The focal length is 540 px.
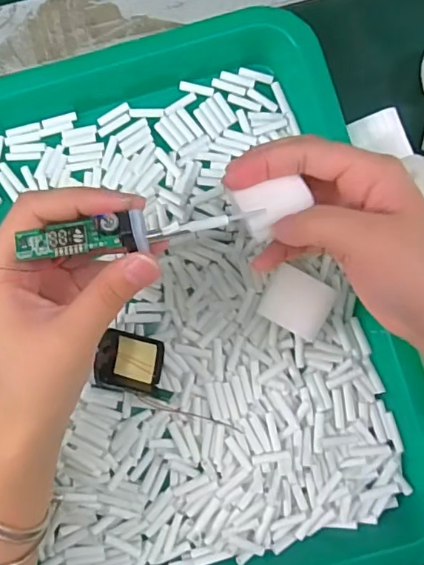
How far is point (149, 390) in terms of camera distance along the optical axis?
0.324m

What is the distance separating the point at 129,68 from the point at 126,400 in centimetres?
21.1

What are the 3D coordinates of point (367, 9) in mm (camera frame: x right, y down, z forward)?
(102, -180, 353)

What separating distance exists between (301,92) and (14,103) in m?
0.180

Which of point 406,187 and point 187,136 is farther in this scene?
point 187,136

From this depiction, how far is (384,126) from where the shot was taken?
0.331 meters

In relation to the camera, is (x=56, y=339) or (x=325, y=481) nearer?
(x=56, y=339)

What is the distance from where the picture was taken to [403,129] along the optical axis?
335 mm

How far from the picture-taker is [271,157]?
0.256 metres

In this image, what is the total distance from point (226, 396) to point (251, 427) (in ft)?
0.075

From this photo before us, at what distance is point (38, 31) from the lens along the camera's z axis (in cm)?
34.5

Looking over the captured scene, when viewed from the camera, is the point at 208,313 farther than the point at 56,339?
Yes

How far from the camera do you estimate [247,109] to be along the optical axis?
344 millimetres

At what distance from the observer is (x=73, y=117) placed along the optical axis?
33.9cm

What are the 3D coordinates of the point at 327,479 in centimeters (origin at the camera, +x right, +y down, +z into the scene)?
(6.7, 11.5, 32.5)

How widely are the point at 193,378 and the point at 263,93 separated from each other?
185 mm

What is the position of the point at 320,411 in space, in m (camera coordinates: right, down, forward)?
(0.064, 0.076, 0.328)

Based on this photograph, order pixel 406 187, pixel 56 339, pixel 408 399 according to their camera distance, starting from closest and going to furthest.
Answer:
pixel 56 339
pixel 406 187
pixel 408 399

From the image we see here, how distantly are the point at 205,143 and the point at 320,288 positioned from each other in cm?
11.7

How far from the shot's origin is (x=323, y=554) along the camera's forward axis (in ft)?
1.042

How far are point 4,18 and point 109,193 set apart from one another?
211 millimetres

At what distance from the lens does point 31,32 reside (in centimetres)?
34.4

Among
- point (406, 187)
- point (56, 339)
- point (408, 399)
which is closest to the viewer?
point (56, 339)
